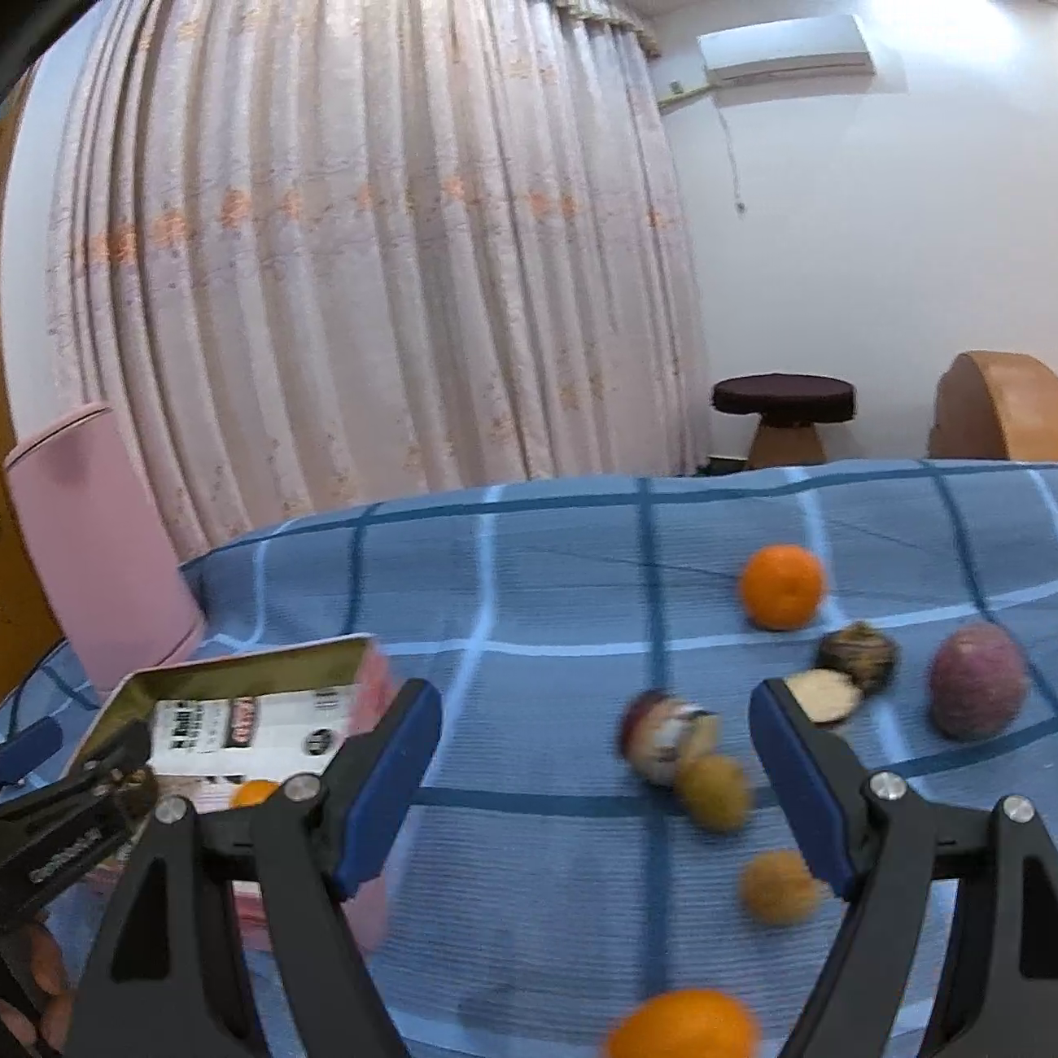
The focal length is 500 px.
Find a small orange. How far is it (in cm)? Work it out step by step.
Location: (784, 582)
Endpoints: (782, 544), (782, 630)
Span in pixels = 630 - 544 = 86 px
Real span ~ 4.7 cm
Distance = focal length * real span / span in pixels = 500 * 4.7 / 86 = 27.3 cm
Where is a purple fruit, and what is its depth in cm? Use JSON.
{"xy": [979, 666], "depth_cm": 15.2}
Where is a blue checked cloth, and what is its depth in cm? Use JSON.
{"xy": [554, 894], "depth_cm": 14.8}
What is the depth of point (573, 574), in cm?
31.0
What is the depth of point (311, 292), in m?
0.894
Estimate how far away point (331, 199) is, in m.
0.861
